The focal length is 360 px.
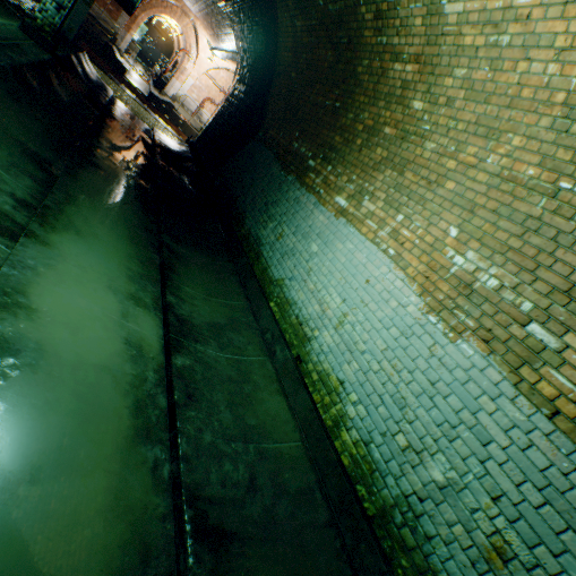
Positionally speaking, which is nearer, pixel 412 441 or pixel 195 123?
pixel 412 441

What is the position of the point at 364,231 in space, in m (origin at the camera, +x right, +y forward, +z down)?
(0.99, 4.92, -0.72)

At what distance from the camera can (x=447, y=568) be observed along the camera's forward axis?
251cm

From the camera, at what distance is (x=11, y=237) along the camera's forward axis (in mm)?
3093

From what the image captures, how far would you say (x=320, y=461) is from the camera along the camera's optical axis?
3.45 meters

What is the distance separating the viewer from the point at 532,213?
336 centimetres

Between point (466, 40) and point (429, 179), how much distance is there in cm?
136

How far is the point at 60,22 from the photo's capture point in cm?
769

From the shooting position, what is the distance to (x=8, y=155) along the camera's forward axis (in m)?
4.01

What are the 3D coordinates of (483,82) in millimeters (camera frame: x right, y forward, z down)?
(1936, 3962, -2042)

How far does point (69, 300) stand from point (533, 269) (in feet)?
13.4

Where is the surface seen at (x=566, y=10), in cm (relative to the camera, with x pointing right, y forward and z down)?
(213, 315, -212)

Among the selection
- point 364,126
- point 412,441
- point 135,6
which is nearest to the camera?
point 412,441

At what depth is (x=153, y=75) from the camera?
32014 millimetres

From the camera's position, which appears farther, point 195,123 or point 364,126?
point 195,123

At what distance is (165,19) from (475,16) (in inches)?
1715

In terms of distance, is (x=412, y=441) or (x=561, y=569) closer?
(x=561, y=569)

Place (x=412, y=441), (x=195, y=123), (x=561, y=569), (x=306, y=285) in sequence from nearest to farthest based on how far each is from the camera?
(x=561, y=569), (x=412, y=441), (x=306, y=285), (x=195, y=123)

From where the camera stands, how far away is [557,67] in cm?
328

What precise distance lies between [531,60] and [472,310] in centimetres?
222

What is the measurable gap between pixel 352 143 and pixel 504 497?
16.9 ft

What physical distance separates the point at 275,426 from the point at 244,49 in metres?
13.4

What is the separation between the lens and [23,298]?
284 cm
